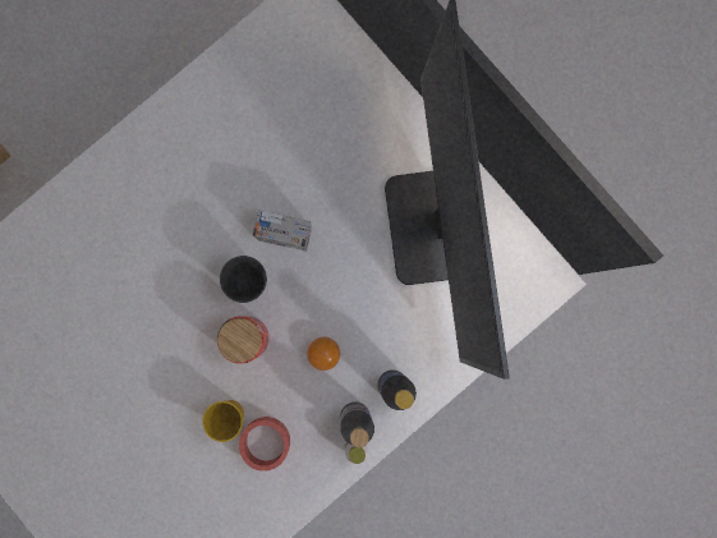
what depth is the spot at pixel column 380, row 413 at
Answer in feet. 4.4 feet
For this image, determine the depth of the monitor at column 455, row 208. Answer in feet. 3.6 feet
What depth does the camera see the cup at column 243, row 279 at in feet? 4.5 feet
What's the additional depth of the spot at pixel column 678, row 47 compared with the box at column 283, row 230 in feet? 3.4 feet
